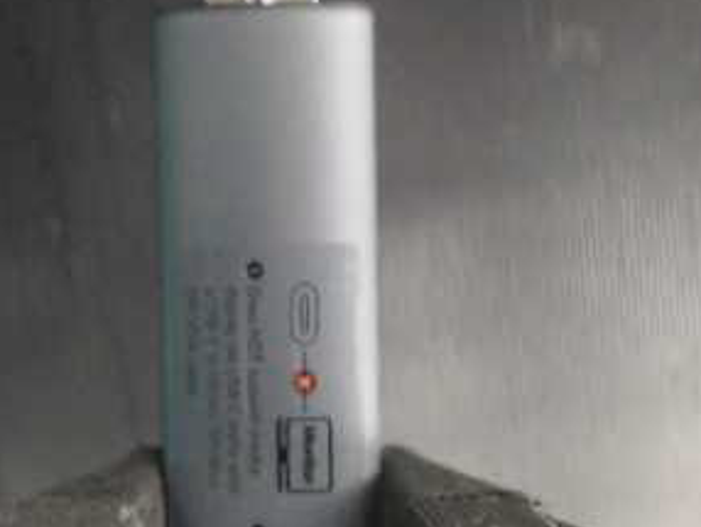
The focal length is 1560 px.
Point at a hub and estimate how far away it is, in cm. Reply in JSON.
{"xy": [268, 314], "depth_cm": 14.9}
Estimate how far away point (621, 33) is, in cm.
22.4
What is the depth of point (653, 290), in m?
0.229
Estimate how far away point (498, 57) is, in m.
0.225
